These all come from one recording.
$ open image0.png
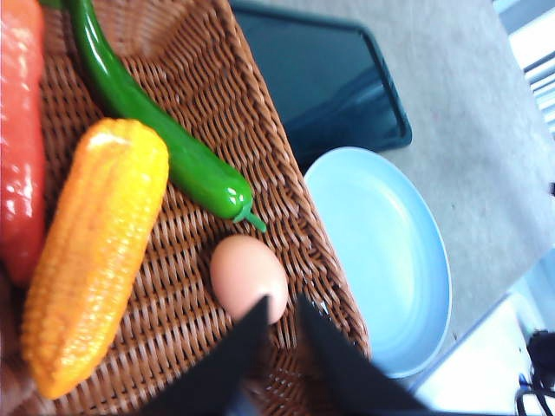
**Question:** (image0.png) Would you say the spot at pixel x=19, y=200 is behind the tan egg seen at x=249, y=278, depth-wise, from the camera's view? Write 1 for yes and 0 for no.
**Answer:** 0

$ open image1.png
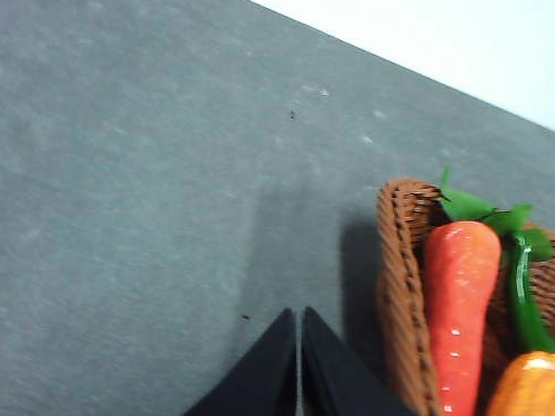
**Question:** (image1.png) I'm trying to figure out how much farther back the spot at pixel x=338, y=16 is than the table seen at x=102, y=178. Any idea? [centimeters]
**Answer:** About 38.3 centimetres.

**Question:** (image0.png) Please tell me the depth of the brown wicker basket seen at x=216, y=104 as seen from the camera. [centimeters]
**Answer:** About 27.6 centimetres.

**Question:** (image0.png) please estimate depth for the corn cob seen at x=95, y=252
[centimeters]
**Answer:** About 17.7 centimetres.

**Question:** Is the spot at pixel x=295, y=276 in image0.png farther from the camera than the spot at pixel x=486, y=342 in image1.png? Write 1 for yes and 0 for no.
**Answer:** 0

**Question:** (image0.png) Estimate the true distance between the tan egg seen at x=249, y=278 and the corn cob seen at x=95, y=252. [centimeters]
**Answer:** About 8.6 centimetres.

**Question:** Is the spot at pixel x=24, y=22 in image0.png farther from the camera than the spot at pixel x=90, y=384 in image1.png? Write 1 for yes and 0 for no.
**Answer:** 0

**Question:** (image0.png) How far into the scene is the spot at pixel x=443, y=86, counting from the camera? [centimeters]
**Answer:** About 59.8 centimetres.

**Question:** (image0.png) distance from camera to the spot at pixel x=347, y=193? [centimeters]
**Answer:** About 38.1 centimetres.

